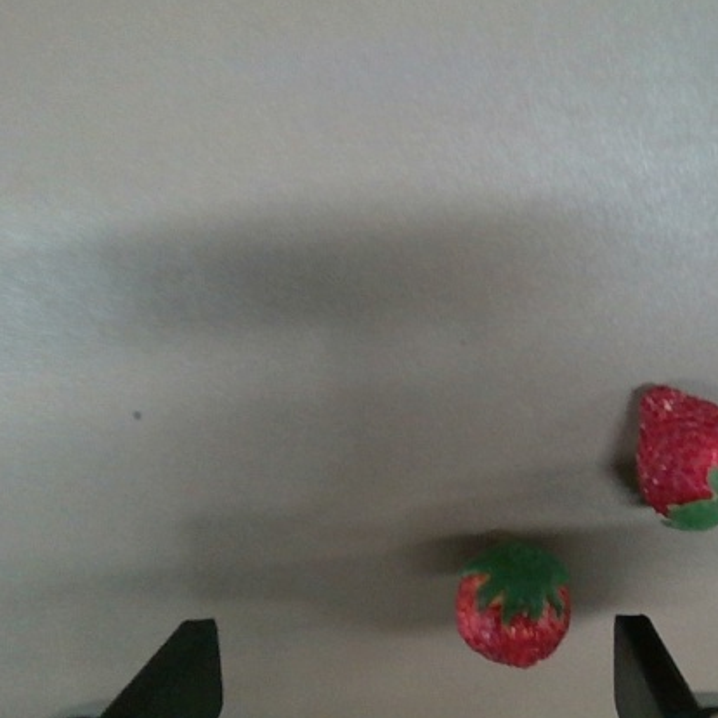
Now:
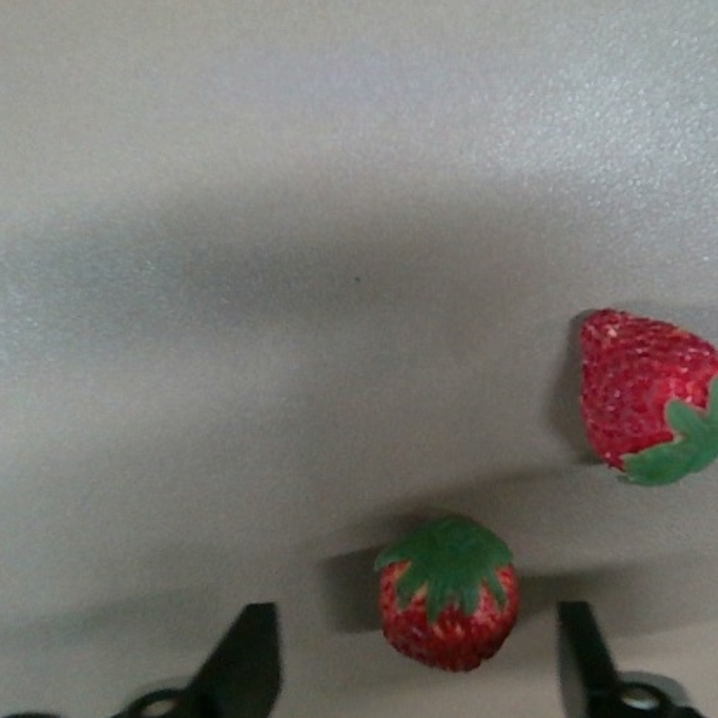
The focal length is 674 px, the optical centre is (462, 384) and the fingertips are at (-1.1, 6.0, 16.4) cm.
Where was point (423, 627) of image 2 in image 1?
[496, 628]
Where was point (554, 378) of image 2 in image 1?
[614, 434]
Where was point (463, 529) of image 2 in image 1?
[532, 551]
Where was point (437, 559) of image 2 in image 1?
[511, 574]
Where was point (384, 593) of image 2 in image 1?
[463, 598]
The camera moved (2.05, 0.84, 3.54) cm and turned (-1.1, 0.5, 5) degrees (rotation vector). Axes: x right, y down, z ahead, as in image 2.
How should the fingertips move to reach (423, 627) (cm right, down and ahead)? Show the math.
In image 1: (496, 628)
Lens distortion: small
With the camera's turn undone = (496, 628) rotated by (1.1, -0.5, -5) degrees = (510, 610)
Parallax in x = 510 - 423 = 87 px
Pixels from centre = 510 - 462 = 48 px
Depth = (focal length × move right - pixels from centre × move ahead) / parallax = (674 × 2.05 - 48 × 3.54) / 87 = (1381.7 - 169.92) / 87 = 1211.78 / 87 = 13.9 cm
Right of the camera = (x - centre x) × depth / focal length = (423 - 462) × 13.9 / 674 = -0.8 cm
Down from the camera = (y - centre y) × depth / focal length = (627 - 384) × 13.9 / 674 = 5.0 cm
From the fingertips = (right, down, depth) - fingertips = (-0.8, 5.0, 13.9) - (-1.1, 6.0, 16.4) = (0.3, -1.0, -2.5) cm
Would closing now pinch that exact spot? maybe
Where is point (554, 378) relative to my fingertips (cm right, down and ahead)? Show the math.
In image 1: (614, 434)
Lens distortion: small
With the camera's turn undone = (614, 434) rotated by (1.1, -0.5, -5) degrees = (611, 408)
Parallax in x = 611 - 554 = 57 px
Pixels from centre = 611 - 462 = 149 px
Depth = (focal length × move right - pixels from centre × move ahead) / parallax = (674 × 2.05 - 149 × 3.54) / 57 = (1381.7 - 527.46) / 57 = 854.24 / 57 = 15.0 cm
Right of the camera = (x - centre x) × depth / focal length = (554 - 462) × 15.0 / 674 = 2.0 cm
Down from the camera = (y - centre y) × depth / focal length = (378 - 384) × 15.0 / 674 = -0.1 cm
From the fingertips = (right, down, depth) - fingertips = (2.0, -0.1, 15.0) - (-1.1, 6.0, 16.4) = (3.1, -6.1, -1.4) cm
Would closing now pinch that exact spot? no
